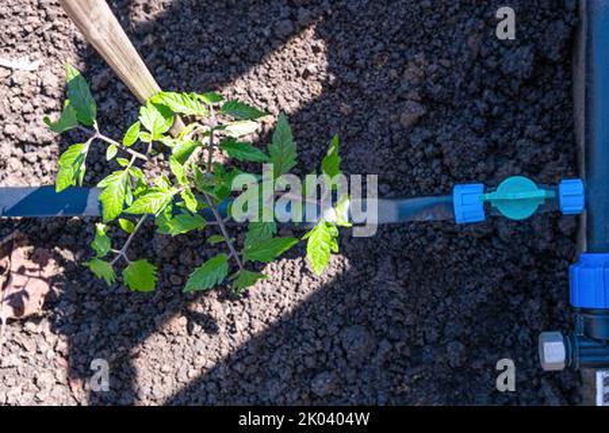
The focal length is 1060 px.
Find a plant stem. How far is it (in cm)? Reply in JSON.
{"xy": [223, 230], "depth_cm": 82.1}
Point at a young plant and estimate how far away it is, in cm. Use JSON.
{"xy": [186, 183], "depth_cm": 78.4}
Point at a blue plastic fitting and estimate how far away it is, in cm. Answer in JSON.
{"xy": [468, 203], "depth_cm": 80.4}
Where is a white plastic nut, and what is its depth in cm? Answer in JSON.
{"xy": [552, 351], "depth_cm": 79.3}
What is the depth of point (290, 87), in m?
0.950
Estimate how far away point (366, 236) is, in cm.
92.5
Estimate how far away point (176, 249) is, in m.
0.936
